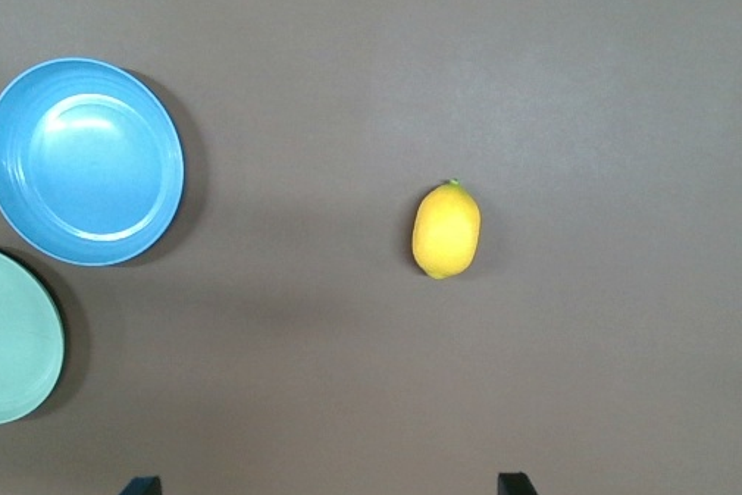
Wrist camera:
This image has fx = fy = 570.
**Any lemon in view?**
yes

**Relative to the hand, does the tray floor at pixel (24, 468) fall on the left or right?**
not in frame

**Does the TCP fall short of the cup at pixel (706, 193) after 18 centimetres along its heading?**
not in the image

